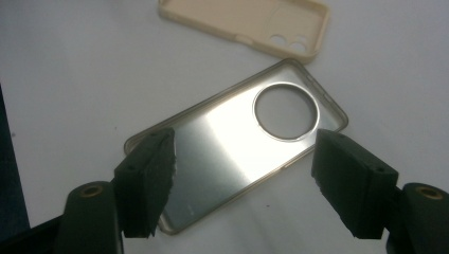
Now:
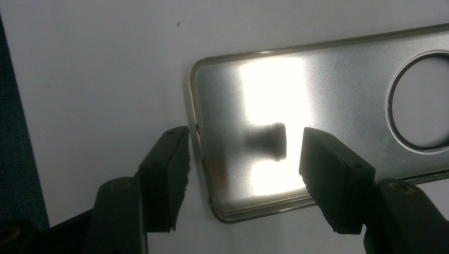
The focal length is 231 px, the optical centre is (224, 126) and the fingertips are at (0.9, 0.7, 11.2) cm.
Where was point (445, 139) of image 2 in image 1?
[309, 126]
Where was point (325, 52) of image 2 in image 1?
[203, 109]
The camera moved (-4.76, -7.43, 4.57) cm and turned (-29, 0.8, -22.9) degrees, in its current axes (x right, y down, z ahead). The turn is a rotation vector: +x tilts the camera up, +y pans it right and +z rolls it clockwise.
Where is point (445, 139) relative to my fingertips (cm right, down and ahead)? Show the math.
Same point in image 1: (309, 126)
Lens distortion: small
Corrected for the turn = (309, 126) rotated by (29, -0.8, 22.9) degrees = (331, 41)
Shift in x = 331 - 445 = -114 px
Pixels from centre = 331 - 224 = 107 px
Depth = (focal length · move right - pixels from centre · move ahead) / shift = (231 · (-4.76) - 107 · 4.57) / (-114) = (-1099.56 - 488.99) / (-114) = -1588.55 / (-114) = 13.9 cm
Right of the camera = (x - centre x) · depth / focal length = (445 - 224) · 13.9 / 231 = 13.3 cm
Down from the camera = (y - centre y) · depth / focal length = (139 - 126) · 13.9 / 231 = 0.8 cm
Offset = (right, down, depth) - fingertips = (13.3, 0.8, 13.9) - (0.9, 0.7, 11.2) = (12.4, 0.1, 2.7) cm
Between the fingers? no
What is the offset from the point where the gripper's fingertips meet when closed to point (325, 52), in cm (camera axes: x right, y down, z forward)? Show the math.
Same point in image 1: (203, 109)
Lens distortion: small
Corrected for the turn = (203, 109) rotated by (29, -0.8, 22.9) degrees = (232, -31)
Shift in x = 232 - 325 = -93 px
Pixels from centre = 232 - 224 = 8 px
Depth = (focal length · move right - pixels from centre · move ahead) / shift = (231 · (-4.76) - 8 · 4.57) / (-93) = (-1099.56 - 36.56) / (-93) = -1136.12 / (-93) = 12.2 cm
Right of the camera = (x - centre x) · depth / focal length = (325 - 224) · 12.2 / 231 = 5.3 cm
Down from the camera = (y - centre y) · depth / focal length = (52 - 126) · 12.2 / 231 = -3.9 cm
Offset = (right, down, depth) - fingertips = (5.3, -3.9, 12.2) - (0.9, 0.7, 11.2) = (4.4, -4.6, 1.0) cm
Between the fingers? no
